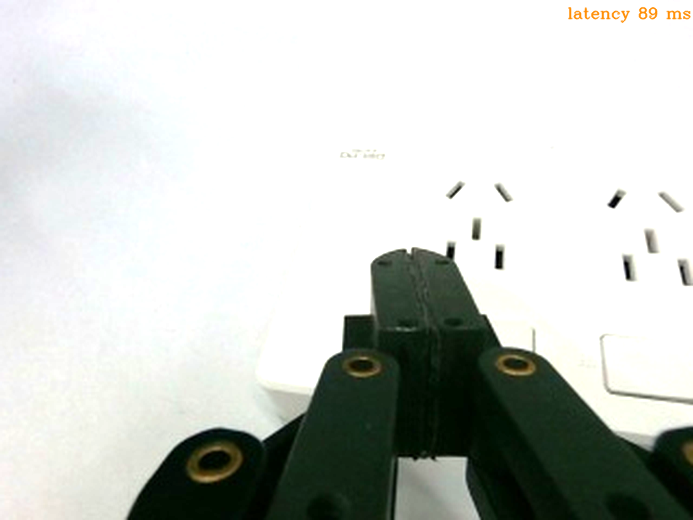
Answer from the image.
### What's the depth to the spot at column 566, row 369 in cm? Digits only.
10.0

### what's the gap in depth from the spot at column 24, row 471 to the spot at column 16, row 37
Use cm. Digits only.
16.6

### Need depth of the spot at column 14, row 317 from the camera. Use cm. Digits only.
16.5

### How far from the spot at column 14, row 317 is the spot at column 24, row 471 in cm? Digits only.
5.7

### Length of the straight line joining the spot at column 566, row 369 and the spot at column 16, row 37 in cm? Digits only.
35.8

